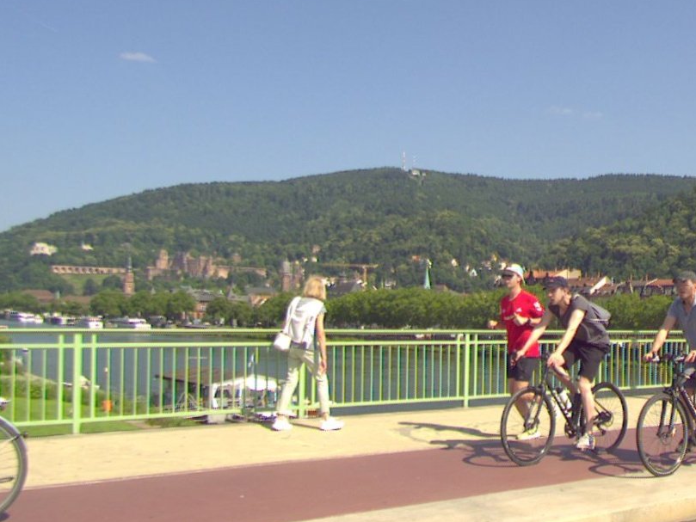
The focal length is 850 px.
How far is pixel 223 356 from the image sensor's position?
33.1ft

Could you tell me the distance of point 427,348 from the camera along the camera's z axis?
449 inches

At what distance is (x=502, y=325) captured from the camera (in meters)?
9.23

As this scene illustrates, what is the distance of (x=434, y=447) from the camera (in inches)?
327

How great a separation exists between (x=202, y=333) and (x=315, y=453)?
2.23 metres

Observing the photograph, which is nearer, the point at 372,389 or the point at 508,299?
the point at 508,299

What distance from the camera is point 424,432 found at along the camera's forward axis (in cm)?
932

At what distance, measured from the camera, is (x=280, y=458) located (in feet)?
25.6

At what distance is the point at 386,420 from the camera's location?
1028 cm

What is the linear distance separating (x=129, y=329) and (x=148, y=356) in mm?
340

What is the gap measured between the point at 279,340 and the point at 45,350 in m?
2.24

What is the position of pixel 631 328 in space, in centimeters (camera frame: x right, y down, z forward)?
(452, 102, 1316)

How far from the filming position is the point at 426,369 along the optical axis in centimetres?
1145

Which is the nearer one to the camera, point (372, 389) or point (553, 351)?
point (553, 351)

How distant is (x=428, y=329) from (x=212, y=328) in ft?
9.41

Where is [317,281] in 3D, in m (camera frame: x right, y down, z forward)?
(-0.30, 0.22, 9.75)

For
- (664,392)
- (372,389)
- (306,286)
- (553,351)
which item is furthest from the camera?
(372,389)

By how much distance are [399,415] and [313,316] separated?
6.26 feet

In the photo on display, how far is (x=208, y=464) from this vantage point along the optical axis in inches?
299

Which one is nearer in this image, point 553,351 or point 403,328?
point 553,351

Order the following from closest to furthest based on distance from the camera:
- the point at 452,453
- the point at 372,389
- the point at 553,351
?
the point at 553,351
the point at 452,453
the point at 372,389

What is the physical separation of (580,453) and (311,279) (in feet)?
11.7

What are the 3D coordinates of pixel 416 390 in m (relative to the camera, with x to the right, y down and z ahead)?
(0.91, 1.64, 11.25)
